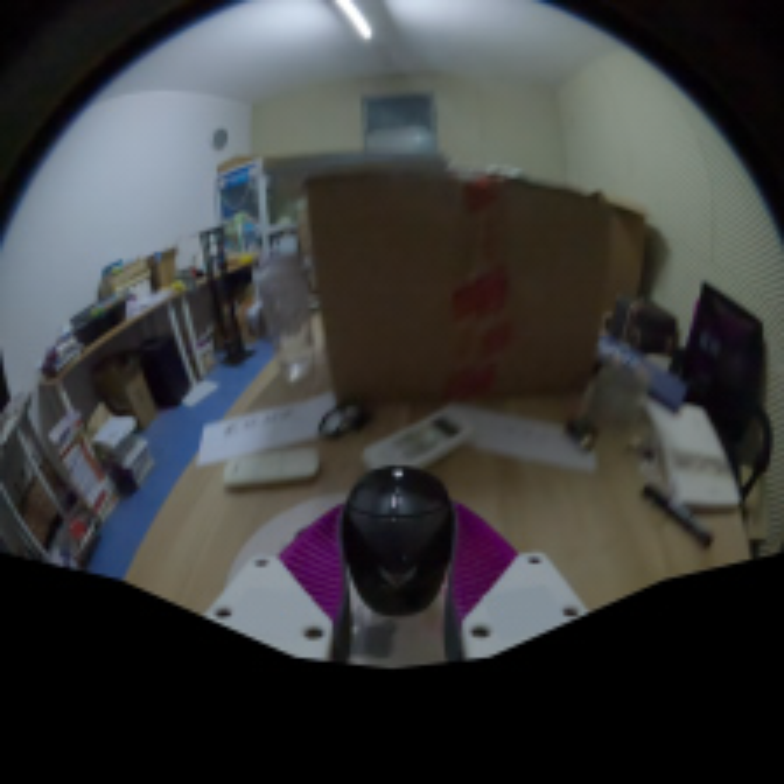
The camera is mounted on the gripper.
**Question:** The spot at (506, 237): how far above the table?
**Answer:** 236 millimeters

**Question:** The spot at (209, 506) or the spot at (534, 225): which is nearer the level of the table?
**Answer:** the spot at (209, 506)

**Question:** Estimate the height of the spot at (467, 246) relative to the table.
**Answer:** 222 millimeters

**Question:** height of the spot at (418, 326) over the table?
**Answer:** 121 millimeters

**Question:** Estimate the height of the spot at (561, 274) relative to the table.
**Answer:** 194 millimeters

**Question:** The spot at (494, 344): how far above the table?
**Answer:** 92 millimeters

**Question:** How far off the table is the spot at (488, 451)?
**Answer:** 0 millimeters

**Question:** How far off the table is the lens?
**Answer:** 259 millimeters

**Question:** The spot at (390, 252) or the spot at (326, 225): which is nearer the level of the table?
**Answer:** the spot at (390, 252)

